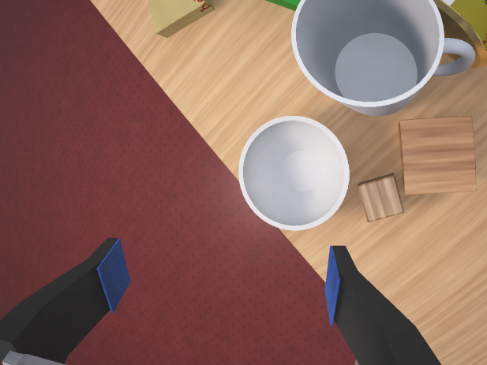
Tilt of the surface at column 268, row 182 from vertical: 50°
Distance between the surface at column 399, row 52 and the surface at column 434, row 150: 10 centimeters
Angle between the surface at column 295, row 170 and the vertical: 90°
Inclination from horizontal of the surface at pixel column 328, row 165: 36°
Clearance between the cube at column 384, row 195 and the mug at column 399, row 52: 5 centimeters
